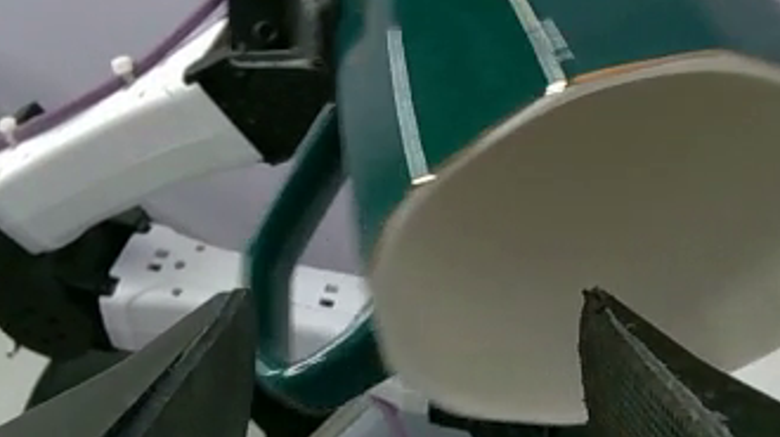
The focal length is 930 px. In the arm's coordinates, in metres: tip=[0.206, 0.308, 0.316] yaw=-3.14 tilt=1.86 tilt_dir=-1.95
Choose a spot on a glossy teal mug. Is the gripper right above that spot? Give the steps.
Glossy teal mug: at (582, 102)
Spot straight below the gripper: below the image
Error right in the image ≈ 0.042 m
Error up in the image ≈ -0.018 m, ignoring height (the point only appears above the landing spot because of the viewpoint)
Image right, in the arm's axes = (cos(yaw), sin(yaw)) = (cos(-3.14), sin(-3.14)) = (-1.000, -0.002)
Image up, in the arm's axes = (-sin(yaw), cos(yaw)) = (0.002, -1.000)
Move = error right × image right + error up × image up = 0.042 × (-1.000, -0.002) + (-0.018) × (0.002, -1.000) = (-0.042, 0.018) m
Goal = tip + move = (0.206, 0.308) + (-0.042, 0.018) = (0.164, 0.326) m
Length of the move = √((-0.042)² + 0.018²) = 0.046 m
Lined up (within 0.02 m)? 0.046 ≥ 0.02, so no
